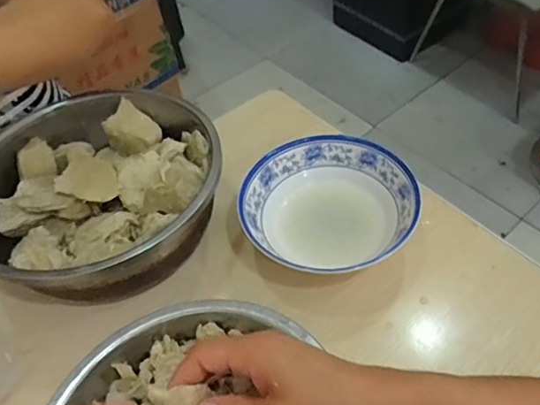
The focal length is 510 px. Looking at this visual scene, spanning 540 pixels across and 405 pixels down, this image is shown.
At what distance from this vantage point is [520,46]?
168.7cm

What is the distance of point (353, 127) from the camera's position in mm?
1850

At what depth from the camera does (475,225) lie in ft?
1.890

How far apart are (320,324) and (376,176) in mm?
186

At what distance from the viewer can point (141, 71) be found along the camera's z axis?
1.544 metres

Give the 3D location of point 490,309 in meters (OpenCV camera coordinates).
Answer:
(0.231, 0.112, 0.517)

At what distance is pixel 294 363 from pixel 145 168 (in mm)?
340

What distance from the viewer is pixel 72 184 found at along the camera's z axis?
568mm

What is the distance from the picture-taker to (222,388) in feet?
1.149

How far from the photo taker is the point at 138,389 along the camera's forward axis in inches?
16.84

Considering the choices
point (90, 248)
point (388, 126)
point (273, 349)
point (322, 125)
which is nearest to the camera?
point (273, 349)

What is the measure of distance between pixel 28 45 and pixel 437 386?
1.471 feet

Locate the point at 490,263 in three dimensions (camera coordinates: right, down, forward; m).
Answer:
(0.246, 0.068, 0.549)

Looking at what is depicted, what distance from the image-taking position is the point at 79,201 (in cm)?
56.6

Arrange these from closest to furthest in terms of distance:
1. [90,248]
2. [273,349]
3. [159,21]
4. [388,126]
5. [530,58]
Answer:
[273,349], [90,248], [159,21], [388,126], [530,58]

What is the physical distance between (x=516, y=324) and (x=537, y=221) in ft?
3.490

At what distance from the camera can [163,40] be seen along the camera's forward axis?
5.109 ft

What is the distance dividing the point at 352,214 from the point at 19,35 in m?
0.361

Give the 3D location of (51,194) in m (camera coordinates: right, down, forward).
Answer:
(-0.225, -0.009, 0.567)

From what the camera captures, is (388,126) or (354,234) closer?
(354,234)

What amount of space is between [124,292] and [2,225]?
163 millimetres

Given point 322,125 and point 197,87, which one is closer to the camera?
point 322,125

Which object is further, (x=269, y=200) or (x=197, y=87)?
(x=197, y=87)
